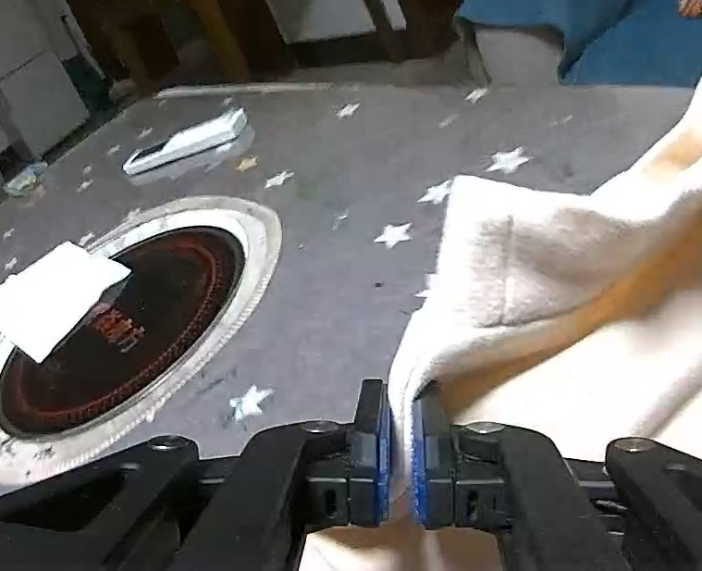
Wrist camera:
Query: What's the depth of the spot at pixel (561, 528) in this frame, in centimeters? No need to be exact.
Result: Approximately 7 centimeters.
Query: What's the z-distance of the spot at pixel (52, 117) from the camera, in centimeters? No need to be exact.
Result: Approximately 418 centimeters.
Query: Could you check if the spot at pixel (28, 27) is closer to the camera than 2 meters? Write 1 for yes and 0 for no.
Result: 0
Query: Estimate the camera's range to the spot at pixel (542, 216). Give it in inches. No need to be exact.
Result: Approximately 6 inches.
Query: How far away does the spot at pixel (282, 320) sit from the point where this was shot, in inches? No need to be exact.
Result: Approximately 16 inches.
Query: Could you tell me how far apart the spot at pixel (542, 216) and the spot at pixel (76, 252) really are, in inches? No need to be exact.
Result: Approximately 22 inches.
